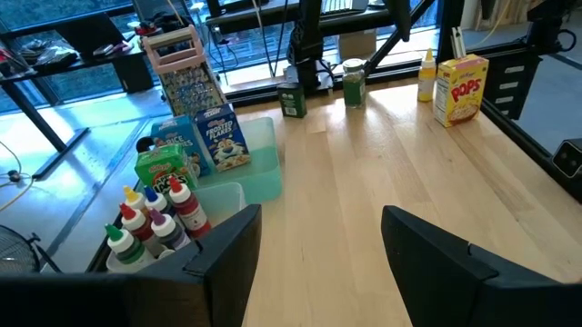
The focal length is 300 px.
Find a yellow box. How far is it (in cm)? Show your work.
Location: (461, 77)
Edge pixels: (455, 124), (464, 57)
Apparent size = sqrt((464 - 455)^2 + (124 - 57)^2) = 68 px
Physical size ≈ 12.7 cm
Distance = focal length * physical size / apparent size = 300 * 12.7 / 68 = 56.0 cm
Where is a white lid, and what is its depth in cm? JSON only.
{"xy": [120, 245], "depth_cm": 37.7}
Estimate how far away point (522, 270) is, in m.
0.061
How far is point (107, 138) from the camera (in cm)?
267.7
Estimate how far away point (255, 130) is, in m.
0.633
